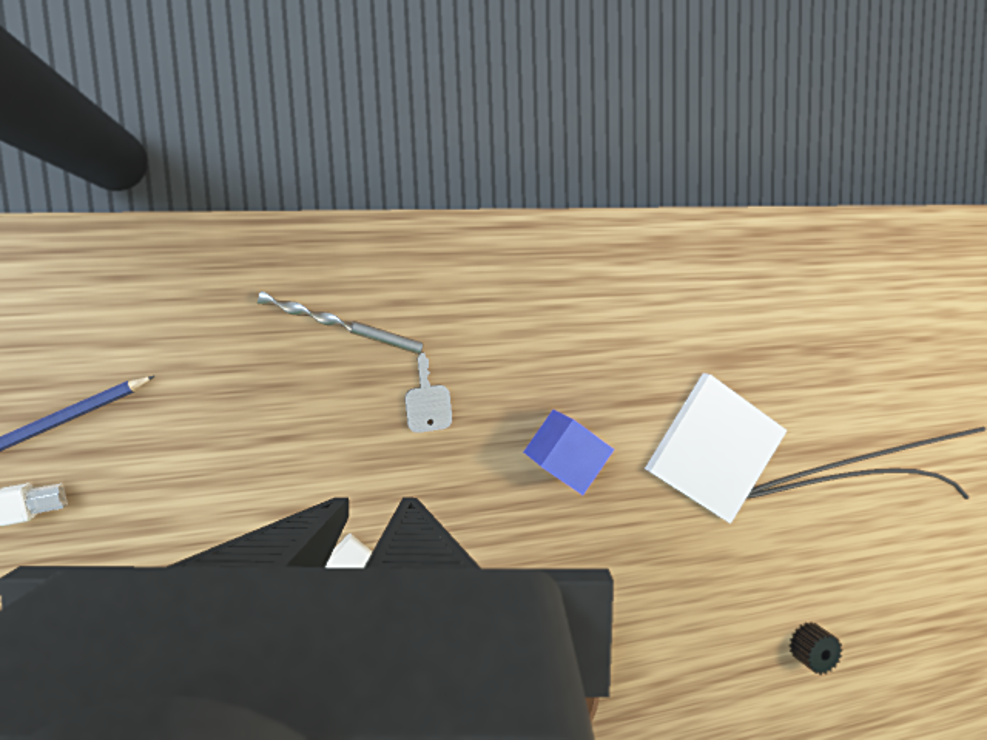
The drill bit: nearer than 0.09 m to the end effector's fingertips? no
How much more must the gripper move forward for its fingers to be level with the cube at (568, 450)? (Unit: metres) 0.199 m
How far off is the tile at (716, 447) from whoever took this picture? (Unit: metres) 0.435 m
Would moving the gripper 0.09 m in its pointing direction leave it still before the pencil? yes
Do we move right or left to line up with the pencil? left
